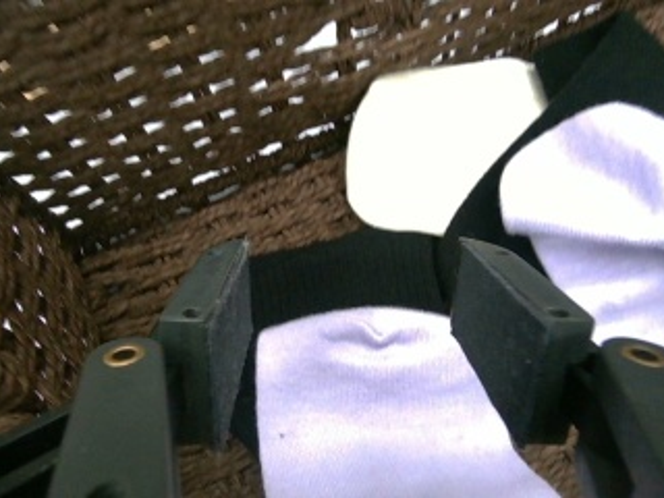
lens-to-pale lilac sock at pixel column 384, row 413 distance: 6 inches.
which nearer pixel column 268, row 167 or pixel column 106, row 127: Pixel column 106, row 127.
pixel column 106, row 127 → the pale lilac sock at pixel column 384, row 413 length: 5 inches.
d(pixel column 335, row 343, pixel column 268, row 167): 4 inches.
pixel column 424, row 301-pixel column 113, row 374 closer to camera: Pixel column 113, row 374.
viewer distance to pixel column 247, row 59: 6 inches.
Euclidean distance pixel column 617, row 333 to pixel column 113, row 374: 6 inches.
